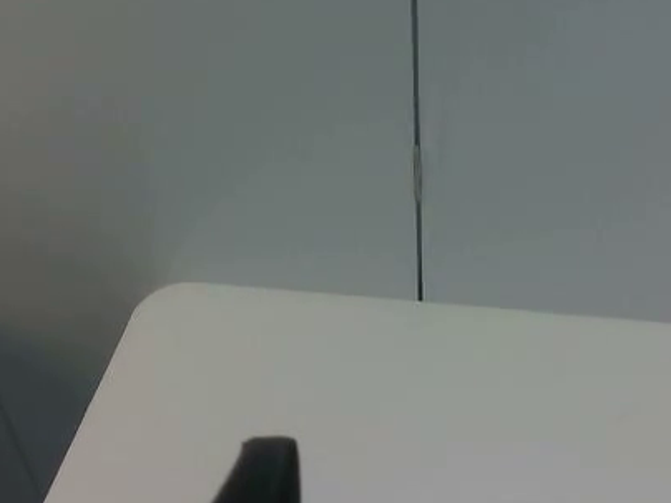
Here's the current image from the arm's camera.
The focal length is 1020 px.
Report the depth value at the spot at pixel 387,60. I'd estimate 60.1 cm.
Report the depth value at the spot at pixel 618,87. I'd estimate 59.1 cm.
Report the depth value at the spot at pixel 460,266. I'd estimate 71.7 cm.
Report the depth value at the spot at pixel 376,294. I'd estimate 74.9 cm.
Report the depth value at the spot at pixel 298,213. I'd estimate 70.1 cm.
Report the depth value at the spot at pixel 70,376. I'd estimate 88.3 cm.
